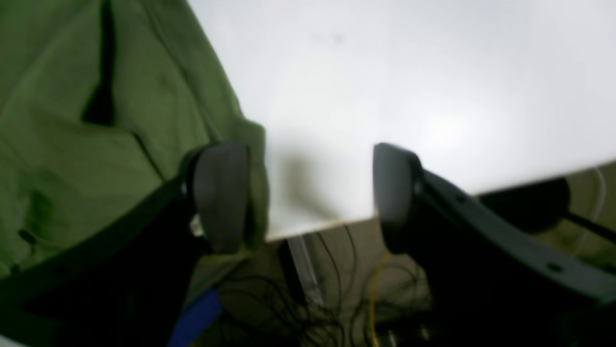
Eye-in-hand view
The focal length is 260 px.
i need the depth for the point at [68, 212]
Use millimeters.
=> Approximately 155 millimeters.
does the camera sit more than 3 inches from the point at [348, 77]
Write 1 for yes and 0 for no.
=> 1
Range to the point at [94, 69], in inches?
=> Estimated at 6.2 inches.
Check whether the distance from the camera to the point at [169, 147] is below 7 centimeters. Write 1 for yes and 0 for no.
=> 0
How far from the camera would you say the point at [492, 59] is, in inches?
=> I'd say 4.3 inches.
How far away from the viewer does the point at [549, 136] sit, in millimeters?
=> Somewhere near 109 millimeters.
